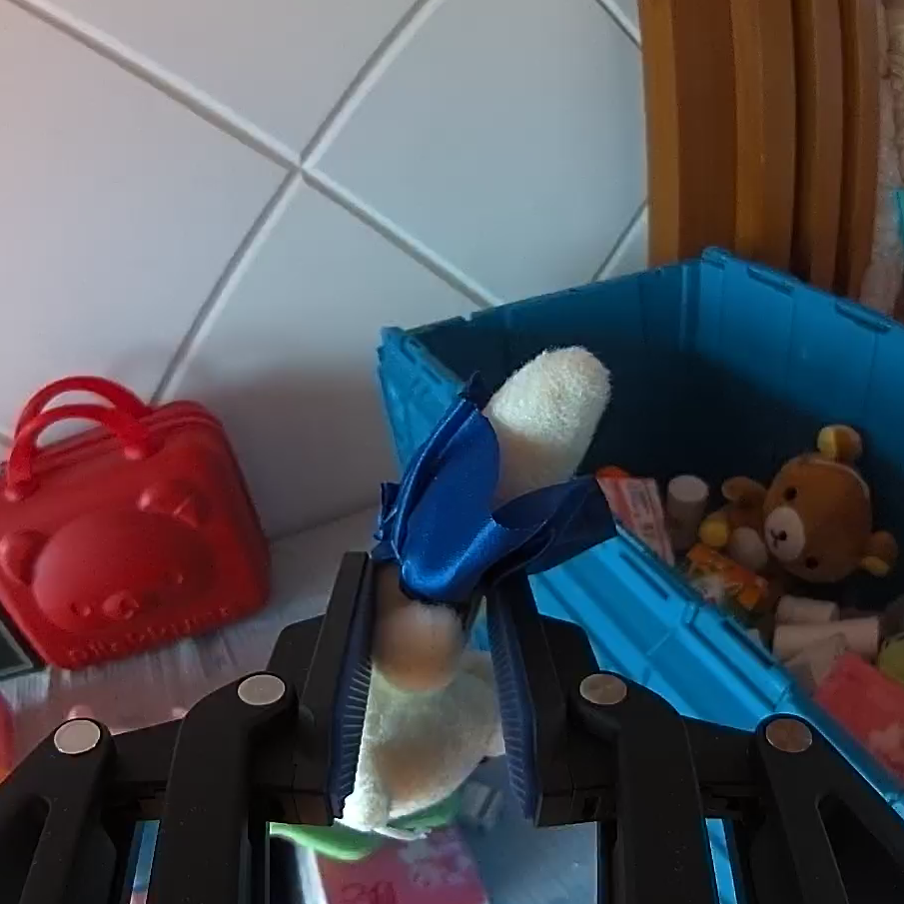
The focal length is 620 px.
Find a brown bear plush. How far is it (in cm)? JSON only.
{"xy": [820, 532], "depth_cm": 46.8}
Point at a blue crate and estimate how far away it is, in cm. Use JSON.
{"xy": [731, 362], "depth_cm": 64.2}
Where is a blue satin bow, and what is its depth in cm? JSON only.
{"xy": [443, 532], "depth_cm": 9.5}
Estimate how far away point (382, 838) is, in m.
0.34
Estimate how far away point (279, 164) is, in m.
0.60
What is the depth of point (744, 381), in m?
0.63
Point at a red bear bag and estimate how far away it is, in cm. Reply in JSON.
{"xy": [121, 537], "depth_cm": 51.5}
